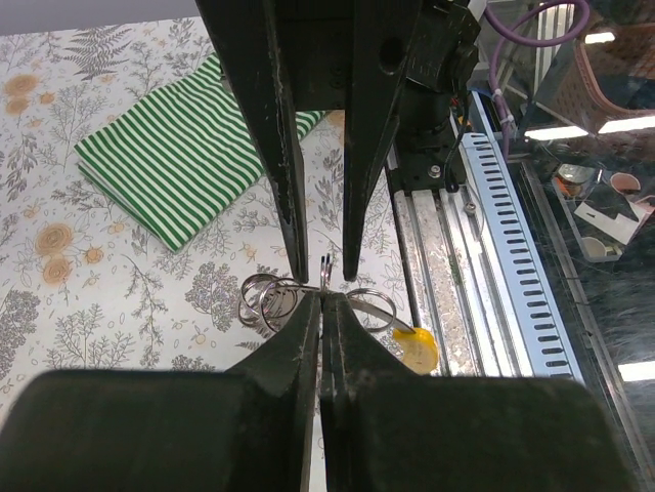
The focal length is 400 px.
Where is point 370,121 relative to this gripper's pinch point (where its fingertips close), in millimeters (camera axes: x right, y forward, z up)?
(17, -26, 59)

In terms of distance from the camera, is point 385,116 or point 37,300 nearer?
point 385,116

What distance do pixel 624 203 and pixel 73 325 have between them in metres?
0.57

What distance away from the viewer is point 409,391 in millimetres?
33

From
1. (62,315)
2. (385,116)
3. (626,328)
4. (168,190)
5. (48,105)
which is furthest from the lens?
(48,105)

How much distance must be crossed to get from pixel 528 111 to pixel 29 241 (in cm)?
59.4

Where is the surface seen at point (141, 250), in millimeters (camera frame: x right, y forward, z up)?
(-197, 414, 1)

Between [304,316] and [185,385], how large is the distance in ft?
0.27

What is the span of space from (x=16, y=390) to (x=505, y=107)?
1.933 feet

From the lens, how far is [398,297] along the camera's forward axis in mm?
378

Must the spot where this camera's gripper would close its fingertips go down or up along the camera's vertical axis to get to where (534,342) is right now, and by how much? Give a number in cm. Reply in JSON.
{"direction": "down", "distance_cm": 6.3}

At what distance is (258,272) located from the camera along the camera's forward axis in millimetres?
396

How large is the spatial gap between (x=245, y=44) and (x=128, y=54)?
22.58 inches

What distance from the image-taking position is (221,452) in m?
0.03

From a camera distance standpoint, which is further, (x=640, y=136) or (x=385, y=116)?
(x=640, y=136)

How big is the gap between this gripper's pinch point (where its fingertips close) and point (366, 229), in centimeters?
27.3

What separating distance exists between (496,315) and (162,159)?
1.295 feet

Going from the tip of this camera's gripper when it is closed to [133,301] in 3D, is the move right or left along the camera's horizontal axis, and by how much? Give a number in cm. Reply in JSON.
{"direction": "left", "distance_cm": 18.8}

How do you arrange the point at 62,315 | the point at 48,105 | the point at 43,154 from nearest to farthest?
the point at 62,315 → the point at 43,154 → the point at 48,105

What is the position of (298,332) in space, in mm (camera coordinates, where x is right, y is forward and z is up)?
(-8, 100, -20)

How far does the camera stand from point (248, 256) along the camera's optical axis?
1.329 ft

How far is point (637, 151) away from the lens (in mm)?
448

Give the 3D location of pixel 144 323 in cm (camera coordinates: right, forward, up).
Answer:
(-17.6, 37.7, -6.8)

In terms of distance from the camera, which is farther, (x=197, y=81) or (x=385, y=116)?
(x=197, y=81)

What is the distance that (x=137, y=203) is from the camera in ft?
1.38

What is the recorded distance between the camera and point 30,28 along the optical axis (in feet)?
2.04

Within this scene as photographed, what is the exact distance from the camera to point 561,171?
1.438 feet
